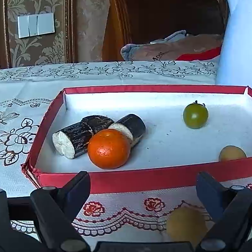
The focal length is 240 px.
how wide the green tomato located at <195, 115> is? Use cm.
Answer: Probably around 3.6 centimeters.
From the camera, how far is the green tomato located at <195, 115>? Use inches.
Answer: Roughly 12.1 inches from the viewpoint.
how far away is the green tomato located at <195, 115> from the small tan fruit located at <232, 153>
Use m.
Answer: ~0.088 meters
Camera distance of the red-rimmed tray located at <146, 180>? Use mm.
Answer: Maybe 204 millimeters.
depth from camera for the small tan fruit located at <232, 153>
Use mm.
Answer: Estimated at 233 millimeters.
